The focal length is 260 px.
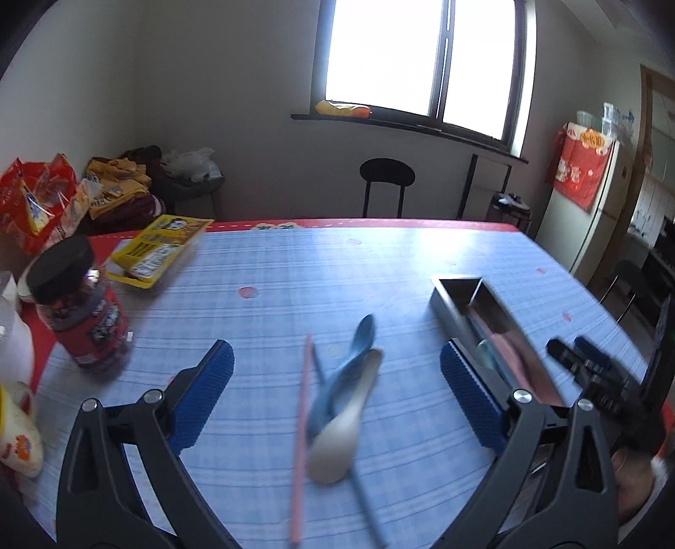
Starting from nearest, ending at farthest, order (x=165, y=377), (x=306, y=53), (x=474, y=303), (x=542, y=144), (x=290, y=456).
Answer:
1. (x=290, y=456)
2. (x=165, y=377)
3. (x=474, y=303)
4. (x=306, y=53)
5. (x=542, y=144)

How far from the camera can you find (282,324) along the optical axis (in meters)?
0.300

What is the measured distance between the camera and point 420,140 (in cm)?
117.4

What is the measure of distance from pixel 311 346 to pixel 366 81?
132.1 centimetres

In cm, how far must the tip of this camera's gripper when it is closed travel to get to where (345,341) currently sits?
16.6

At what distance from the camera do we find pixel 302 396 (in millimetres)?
228

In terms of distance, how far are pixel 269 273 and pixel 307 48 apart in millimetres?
1074

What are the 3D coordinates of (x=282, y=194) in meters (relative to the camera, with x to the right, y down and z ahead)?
(-0.263, -0.361, 1.180)

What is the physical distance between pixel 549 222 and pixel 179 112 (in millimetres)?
2365

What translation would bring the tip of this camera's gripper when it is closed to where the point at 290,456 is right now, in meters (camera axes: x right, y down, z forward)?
(-0.039, 0.122, 0.045)

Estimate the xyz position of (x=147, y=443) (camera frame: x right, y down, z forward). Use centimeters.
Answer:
(-4.8, 4.3, 4.1)

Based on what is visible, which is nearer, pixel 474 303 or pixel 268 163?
pixel 474 303

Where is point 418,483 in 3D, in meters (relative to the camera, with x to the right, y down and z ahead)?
(0.069, 0.181, 0.158)

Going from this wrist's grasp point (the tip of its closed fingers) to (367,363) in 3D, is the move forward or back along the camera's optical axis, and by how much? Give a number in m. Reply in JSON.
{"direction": "forward", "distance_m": 0.124}

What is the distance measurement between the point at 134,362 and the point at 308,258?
30.3 cm

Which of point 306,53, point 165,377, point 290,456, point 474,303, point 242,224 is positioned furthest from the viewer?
point 306,53

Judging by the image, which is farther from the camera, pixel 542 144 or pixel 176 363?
pixel 542 144

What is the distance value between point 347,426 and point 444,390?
0.384 feet

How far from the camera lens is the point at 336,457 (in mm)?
170

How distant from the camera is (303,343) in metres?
0.281

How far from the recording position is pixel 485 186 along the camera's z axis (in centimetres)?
140.8

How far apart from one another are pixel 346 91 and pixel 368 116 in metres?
0.214

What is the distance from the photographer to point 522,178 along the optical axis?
1416 mm

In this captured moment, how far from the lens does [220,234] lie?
1.512 feet

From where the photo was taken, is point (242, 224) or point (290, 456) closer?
point (290, 456)

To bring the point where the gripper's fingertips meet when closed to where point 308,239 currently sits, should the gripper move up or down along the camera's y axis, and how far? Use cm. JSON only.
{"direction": "up", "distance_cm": 9.3}

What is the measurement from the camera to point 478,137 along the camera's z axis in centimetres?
133.0
